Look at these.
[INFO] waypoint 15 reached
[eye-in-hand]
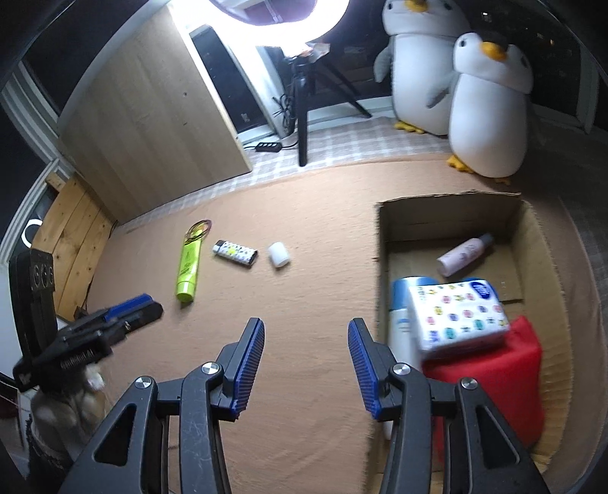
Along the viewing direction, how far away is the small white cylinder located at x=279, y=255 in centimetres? 28.9 centimetres
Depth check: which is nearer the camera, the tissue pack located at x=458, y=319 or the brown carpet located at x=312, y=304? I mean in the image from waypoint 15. The tissue pack
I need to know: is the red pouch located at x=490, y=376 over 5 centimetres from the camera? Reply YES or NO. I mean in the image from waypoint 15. YES
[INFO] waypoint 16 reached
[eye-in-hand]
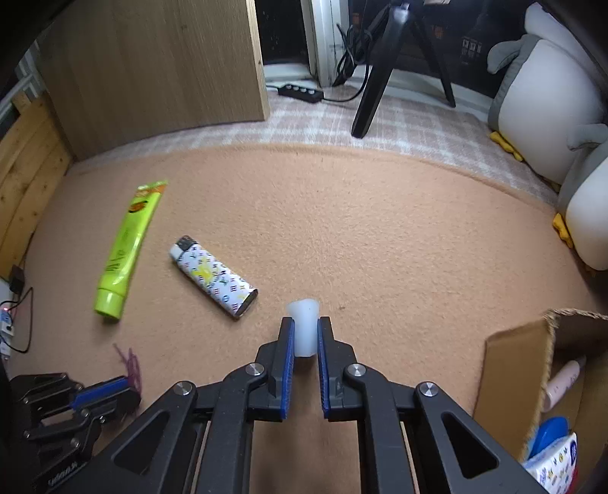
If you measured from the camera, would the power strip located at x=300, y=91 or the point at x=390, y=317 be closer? The point at x=390, y=317
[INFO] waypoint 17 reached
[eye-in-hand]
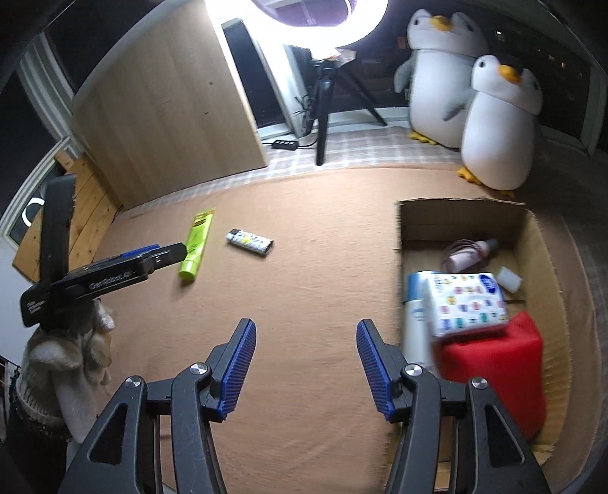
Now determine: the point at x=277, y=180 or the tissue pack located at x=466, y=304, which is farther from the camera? The point at x=277, y=180
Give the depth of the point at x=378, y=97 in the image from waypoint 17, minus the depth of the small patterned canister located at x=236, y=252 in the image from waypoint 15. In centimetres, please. 9.5 centimetres
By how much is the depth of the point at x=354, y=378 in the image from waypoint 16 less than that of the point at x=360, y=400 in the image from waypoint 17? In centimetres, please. 12.0 centimetres
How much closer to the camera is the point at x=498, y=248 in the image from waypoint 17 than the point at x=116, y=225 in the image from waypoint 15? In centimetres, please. 42.0 centimetres
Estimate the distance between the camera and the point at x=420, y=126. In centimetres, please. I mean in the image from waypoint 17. 34.7 centimetres
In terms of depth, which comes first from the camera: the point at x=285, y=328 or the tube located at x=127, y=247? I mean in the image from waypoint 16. The point at x=285, y=328
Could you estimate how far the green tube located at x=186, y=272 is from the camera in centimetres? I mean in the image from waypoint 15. 32.7 centimetres
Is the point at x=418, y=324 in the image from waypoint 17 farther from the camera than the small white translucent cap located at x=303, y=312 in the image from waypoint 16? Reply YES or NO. YES
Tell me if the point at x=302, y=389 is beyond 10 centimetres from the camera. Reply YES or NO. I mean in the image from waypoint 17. YES
